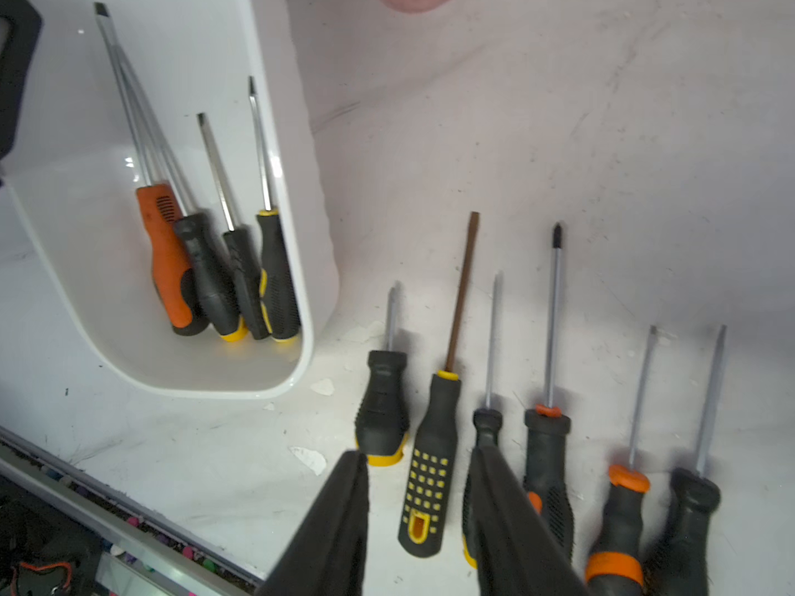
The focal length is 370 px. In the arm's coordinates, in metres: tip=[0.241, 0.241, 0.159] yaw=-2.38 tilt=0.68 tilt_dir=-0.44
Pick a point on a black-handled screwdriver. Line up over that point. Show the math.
Black-handled screwdriver: at (487, 419)
Going straight down, the gripper lands at: (484, 387)
Error right in the picture ~ 0.002 m
Error up in the picture ~ -0.015 m
Picture right, in the arm's axes = (cos(yaw), sin(yaw)) = (cos(-2.38), sin(-2.38)) = (-0.724, -0.690)
Picture up, in the arm's axes = (-sin(yaw), cos(yaw)) = (0.690, -0.724)
Move = error right * picture right + error up * picture up = 0.002 * (-0.724, -0.690) + (-0.015) * (0.690, -0.724) = (-0.012, 0.009) m
Target = tip + move = (0.241, 0.241) + (-0.012, 0.009) = (0.229, 0.250) m
Distance to move = sqrt((-0.012)**2 + 0.009**2) = 0.015 m
Lined up before the move (within 0.02 m)? 0.015 < 0.02, so yes
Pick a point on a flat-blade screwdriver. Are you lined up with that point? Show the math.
Flat-blade screwdriver: at (546, 421)
Going straight down, the gripper lands at: (484, 387)
Error right in the picture ~ 0.035 m
Error up in the picture ~ -0.013 m
Picture right, in the arm's axes = (cos(yaw), sin(yaw)) = (cos(-2.38), sin(-2.38)) = (-0.724, -0.690)
Picture up, in the arm's axes = (-sin(yaw), cos(yaw)) = (0.690, -0.724)
Move = error right * picture right + error up * picture up = 0.035 * (-0.724, -0.690) + (-0.013) * (0.690, -0.724) = (-0.034, -0.015) m
Target = tip + move = (0.241, 0.241) + (-0.034, -0.015) = (0.207, 0.226) m
Distance to move = sqrt((-0.034)**2 + (-0.015)**2) = 0.037 m
Lined up (within 0.02 m)? 0.037 >= 0.02, so no
